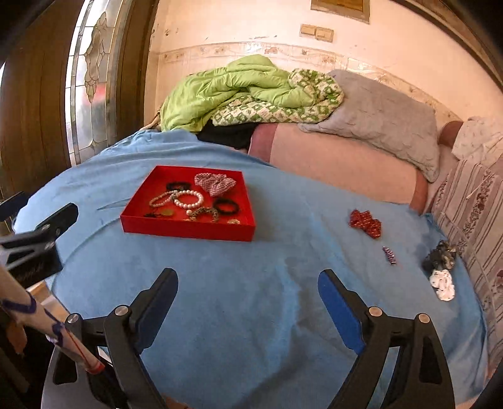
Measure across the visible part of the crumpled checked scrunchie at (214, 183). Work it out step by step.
Physical span: about 9.1 cm
Opposite edges: (195, 183), (233, 187)
Span in pixels = sqrt((233 - 195)^2 + (187 - 183)^2) = 38 px
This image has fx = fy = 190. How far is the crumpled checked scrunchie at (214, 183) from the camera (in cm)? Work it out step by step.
Depth = focal length * physical span / span in pixels = 190 * 9.1 / 38 = 45.5 cm
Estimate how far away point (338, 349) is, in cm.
17.8
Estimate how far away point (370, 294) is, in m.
0.256
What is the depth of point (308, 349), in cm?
17.7
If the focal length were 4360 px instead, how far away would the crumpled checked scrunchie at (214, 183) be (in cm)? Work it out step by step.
Depth = focal length * physical span / span in pixels = 4360 * 9.1 / 38 = 1044.1 cm
